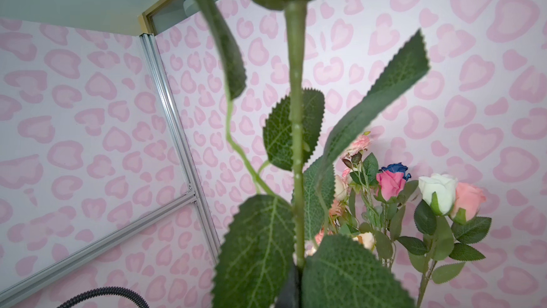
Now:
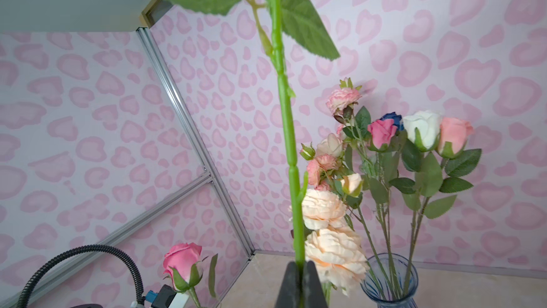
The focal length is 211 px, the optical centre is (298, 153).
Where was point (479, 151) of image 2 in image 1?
[489, 220]
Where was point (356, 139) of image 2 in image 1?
[362, 185]
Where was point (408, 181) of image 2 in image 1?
[418, 242]
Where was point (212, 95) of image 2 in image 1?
[211, 112]
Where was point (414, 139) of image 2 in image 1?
[430, 201]
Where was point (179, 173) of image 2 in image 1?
[162, 189]
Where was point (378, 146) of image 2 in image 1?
[386, 198]
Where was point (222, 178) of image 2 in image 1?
[207, 199]
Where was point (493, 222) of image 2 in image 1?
[485, 283]
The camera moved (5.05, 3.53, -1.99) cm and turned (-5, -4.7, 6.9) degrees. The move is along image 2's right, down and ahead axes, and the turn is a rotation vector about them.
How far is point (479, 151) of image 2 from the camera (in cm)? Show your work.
Match in image 1: (489, 220)
Lens distortion: small
With the camera's turn undone = (489, 220) rotated by (5, 4.7, -6.9) degrees = (525, 179)
Parallax in x = 525 − 479 = 46 px
Pixels from centre = 525 − 298 = 227 px
Depth = (focal length × move right − pixels from centre × move ahead) / parallax = (211 × 5.05 − 227 × (-1.99)) / 46 = (1065.55 − (-451.73)) / 46 = 1517.28 / 46 = 33.0 cm
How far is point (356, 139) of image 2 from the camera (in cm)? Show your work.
Match in image 1: (362, 185)
Lens distortion: small
With the camera's turn undone = (362, 185) rotated by (5, 4.7, -6.9) degrees = (383, 158)
Parallax in x = 383 − 356 = 27 px
Pixels from centre = 383 − 298 = 85 px
Depth = (focal length × move right − pixels from centre × move ahead) / parallax = (211 × 5.05 − 85 × (-1.99)) / 27 = (1065.55 − (-169.15)) / 27 = 1234.7 / 27 = 45.7 cm
